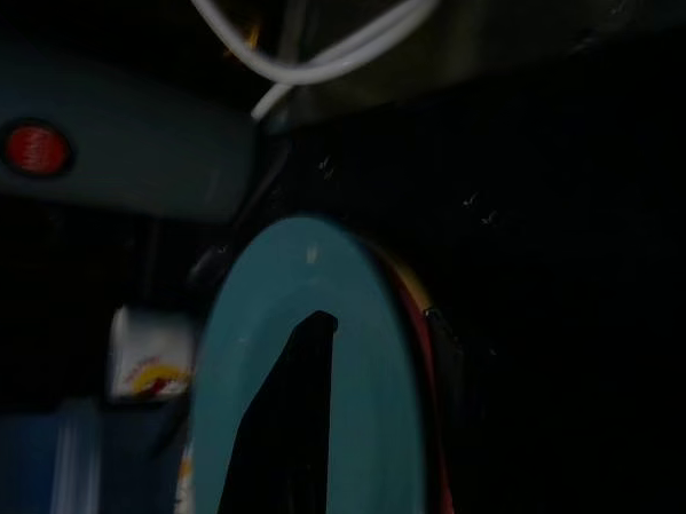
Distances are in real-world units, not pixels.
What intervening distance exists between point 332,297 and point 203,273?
10.44 inches

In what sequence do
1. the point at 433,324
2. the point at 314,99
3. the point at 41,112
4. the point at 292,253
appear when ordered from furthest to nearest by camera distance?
1. the point at 314,99
2. the point at 41,112
3. the point at 292,253
4. the point at 433,324

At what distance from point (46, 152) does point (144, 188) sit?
6.9 centimetres

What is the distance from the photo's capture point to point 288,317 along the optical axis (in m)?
0.23

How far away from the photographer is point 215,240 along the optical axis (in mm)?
433

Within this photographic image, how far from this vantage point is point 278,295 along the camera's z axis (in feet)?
0.80

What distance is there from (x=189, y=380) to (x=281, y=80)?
0.859 feet

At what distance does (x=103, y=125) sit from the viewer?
0.33m

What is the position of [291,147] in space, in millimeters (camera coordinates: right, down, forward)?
(-38, -81, 344)

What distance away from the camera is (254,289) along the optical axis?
0.840 ft

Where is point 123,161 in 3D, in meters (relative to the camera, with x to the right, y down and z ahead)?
(-0.163, -0.070, 0.345)

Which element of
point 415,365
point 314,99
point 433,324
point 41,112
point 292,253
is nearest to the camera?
point 433,324

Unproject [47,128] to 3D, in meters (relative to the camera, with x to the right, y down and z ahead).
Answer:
(-0.198, -0.086, 0.313)

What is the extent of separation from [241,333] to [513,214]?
0.564 feet

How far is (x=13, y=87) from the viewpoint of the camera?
0.989 ft

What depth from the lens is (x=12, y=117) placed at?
0.993 ft

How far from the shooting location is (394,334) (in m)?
0.15

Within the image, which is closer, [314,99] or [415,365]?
[415,365]

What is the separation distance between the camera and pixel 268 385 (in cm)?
7.8

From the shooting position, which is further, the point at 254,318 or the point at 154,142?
the point at 154,142

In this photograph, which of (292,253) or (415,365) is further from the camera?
(292,253)

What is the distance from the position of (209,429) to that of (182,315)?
16.7 centimetres

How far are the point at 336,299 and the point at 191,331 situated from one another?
258mm
